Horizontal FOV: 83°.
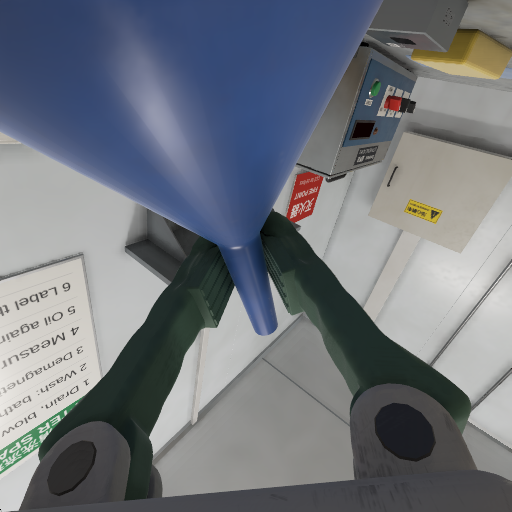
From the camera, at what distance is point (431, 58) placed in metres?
0.295

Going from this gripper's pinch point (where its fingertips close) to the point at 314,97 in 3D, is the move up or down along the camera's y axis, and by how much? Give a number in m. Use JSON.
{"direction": "up", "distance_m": 0.027}

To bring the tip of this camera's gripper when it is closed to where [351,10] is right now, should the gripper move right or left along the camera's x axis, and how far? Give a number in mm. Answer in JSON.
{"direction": "right", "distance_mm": 19}

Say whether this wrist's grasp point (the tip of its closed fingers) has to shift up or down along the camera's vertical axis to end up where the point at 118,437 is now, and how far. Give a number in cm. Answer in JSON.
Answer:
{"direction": "down", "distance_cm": 4.4}

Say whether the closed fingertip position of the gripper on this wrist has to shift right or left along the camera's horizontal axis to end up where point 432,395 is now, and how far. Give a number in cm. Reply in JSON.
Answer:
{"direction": "right", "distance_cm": 3.8}

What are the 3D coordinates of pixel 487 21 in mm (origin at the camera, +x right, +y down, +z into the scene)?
(192, -195, 239)

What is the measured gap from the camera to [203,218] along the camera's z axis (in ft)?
0.264

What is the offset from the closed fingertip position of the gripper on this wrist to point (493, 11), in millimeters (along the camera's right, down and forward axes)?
(181, -177, 80)

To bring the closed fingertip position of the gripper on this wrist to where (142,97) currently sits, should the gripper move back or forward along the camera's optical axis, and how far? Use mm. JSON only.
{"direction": "back", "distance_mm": 93}

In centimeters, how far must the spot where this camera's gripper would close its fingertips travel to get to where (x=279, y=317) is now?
228.2

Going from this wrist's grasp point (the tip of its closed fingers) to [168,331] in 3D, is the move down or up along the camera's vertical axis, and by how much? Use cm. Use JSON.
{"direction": "down", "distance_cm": 2.9}

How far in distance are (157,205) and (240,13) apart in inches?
1.91

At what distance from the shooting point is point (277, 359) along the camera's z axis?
2.407 meters

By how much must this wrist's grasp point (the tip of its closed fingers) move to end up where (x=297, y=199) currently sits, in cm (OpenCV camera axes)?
(22.8, -30.0, 142.6)

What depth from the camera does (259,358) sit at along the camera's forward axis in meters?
2.372

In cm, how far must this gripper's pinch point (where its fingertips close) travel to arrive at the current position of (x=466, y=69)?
33.0

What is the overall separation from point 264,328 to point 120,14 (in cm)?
11.8

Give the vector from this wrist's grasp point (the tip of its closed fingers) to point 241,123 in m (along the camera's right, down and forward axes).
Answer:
(0.001, -0.018, -0.083)

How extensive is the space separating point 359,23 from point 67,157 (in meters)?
0.062

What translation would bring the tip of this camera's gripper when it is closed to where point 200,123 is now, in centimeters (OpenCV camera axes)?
(-0.6, -1.7, -8.6)
